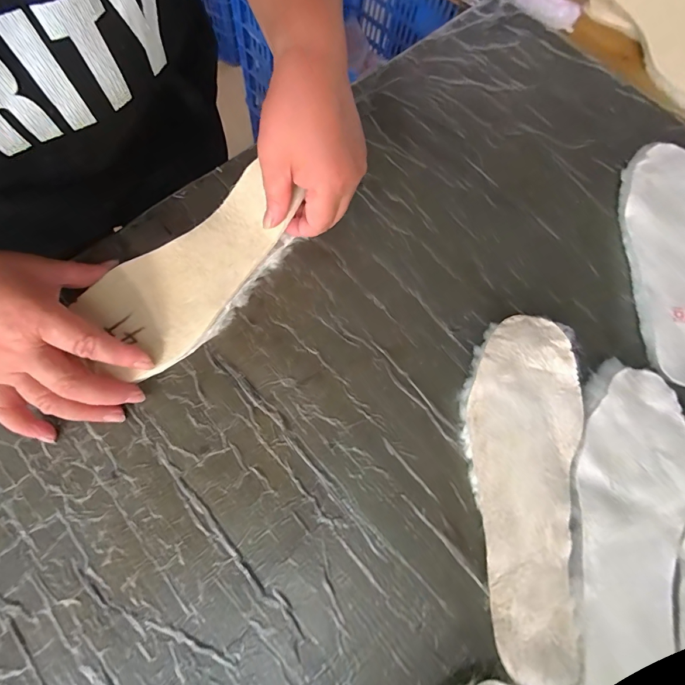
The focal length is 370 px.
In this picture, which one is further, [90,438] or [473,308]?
[473,308]

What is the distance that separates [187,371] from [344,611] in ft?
0.685

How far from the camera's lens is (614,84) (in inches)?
17.02

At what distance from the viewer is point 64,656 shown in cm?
24.7

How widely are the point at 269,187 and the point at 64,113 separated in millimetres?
129

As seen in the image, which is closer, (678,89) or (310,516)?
(310,516)

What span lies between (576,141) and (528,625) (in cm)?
45.9

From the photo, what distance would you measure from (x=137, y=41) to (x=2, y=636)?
376 mm

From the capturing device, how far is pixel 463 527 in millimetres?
295

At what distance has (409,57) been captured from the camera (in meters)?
0.422

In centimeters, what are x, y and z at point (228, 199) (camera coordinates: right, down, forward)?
(-10.0, -12.7, 32.0)

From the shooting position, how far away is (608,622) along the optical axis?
0.272 m

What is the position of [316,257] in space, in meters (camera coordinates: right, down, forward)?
(-0.024, -0.079, 0.339)

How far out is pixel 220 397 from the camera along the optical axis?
300 millimetres

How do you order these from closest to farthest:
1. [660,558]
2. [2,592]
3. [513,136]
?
1. [2,592]
2. [660,558]
3. [513,136]

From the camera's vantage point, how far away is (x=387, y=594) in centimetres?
27.8

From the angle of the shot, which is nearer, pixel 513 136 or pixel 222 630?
pixel 222 630

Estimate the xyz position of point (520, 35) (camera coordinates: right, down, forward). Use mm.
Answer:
(220, -381, 447)

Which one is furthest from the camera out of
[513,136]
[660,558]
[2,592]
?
[513,136]

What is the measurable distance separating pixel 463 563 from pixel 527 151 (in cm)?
40.5

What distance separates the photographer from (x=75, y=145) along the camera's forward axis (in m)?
0.242

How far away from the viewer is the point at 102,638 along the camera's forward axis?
0.251m

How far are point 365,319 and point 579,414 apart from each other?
189mm
